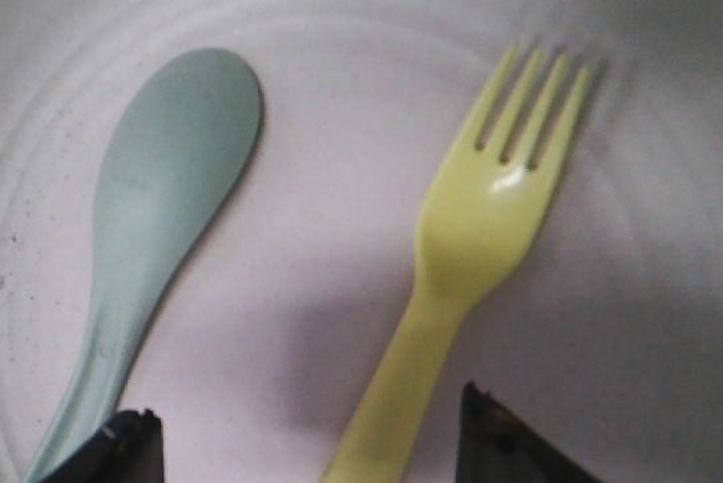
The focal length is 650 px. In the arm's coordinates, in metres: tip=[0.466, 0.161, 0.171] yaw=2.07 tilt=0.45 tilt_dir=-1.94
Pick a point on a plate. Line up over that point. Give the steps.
Plate: pixel (311, 119)
Going straight down, the gripper lands at: (363, 401)
Gap right in the image: about -0.012 m
Gap up in the image: about 0.069 m
Image right, in the arm's axes = (cos(yaw), sin(yaw)) = (cos(2.07), sin(2.07)) = (-0.479, 0.878)
Image up, in the arm's axes = (-sin(yaw), cos(yaw)) = (-0.878, -0.479)
Move = gap right * image right + gap up * image up = -0.012 * (-0.479, 0.878) + 0.069 * (-0.878, -0.479) = (-0.055, -0.044) m
Goal = tip + move = (0.466, 0.161) + (-0.055, -0.044) = (0.411, 0.117) m
Distance to move = sqrt((-0.055)^2 + (-0.044)^2) = 0.070 m
Lined up before the move (within 0.02 m)? 0.070 >= 0.02, so no
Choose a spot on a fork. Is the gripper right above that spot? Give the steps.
Fork: pixel (457, 277)
Going straight down, the gripper lands at: (363, 401)
Gap right in the image: about 0.023 m
Gap up in the image: about 0.030 m
Image right, in the arm's axes = (cos(yaw), sin(yaw)) = (cos(2.07), sin(2.07)) = (-0.479, 0.878)
Image up, in the arm's axes = (-sin(yaw), cos(yaw)) = (-0.878, -0.479)
Move = gap right * image right + gap up * image up = 0.023 * (-0.479, 0.878) + 0.030 * (-0.878, -0.479) = (-0.037, 0.006) m
Goal = tip + move = (0.466, 0.161) + (-0.037, 0.006) = (0.429, 0.167) m
Distance to move = sqrt((-0.037)^2 + 0.006^2) = 0.037 m
Lined up (within 0.02 m)? 0.037 >= 0.02, so no
